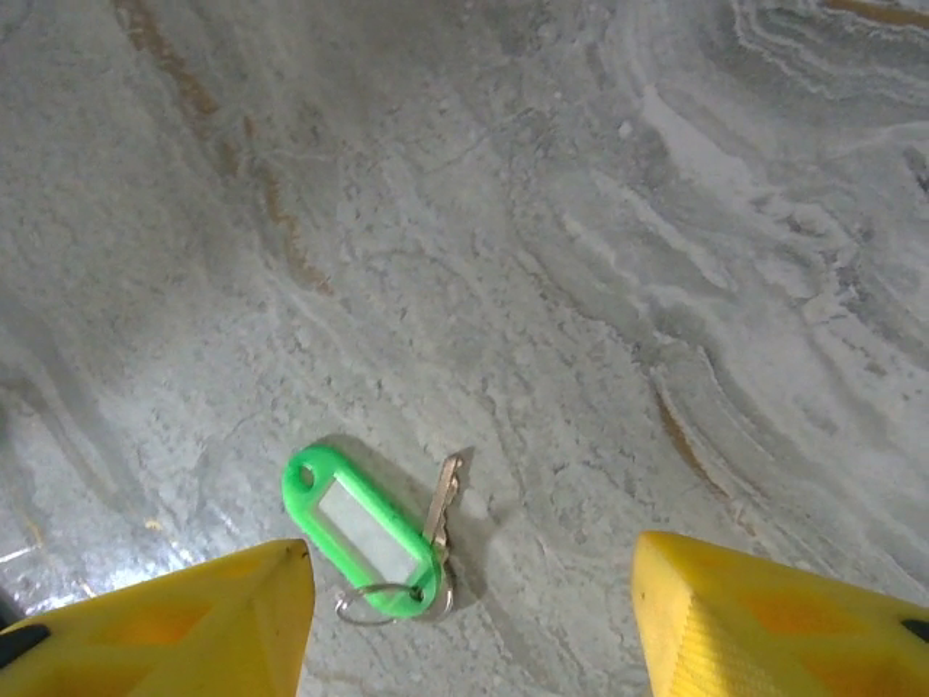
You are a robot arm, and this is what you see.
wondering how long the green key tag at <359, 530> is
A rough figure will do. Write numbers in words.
Five centimetres
